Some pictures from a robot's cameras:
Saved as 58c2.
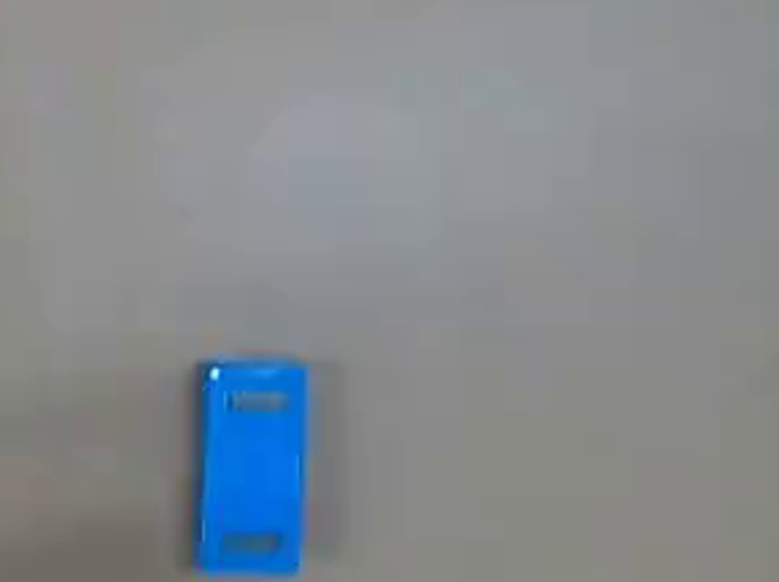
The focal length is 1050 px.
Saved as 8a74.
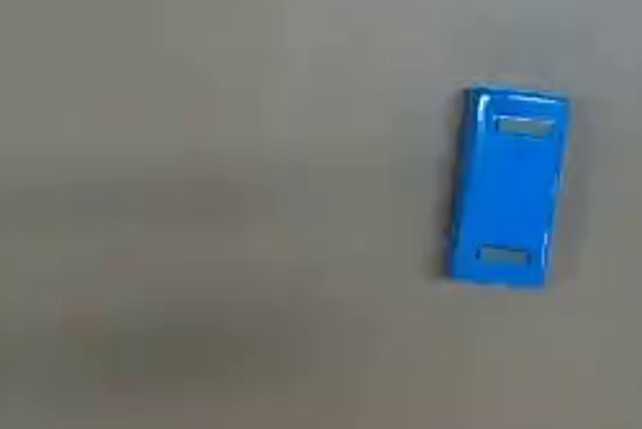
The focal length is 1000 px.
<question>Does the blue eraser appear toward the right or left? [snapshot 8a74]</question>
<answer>right</answer>
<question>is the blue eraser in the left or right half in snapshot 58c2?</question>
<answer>left</answer>
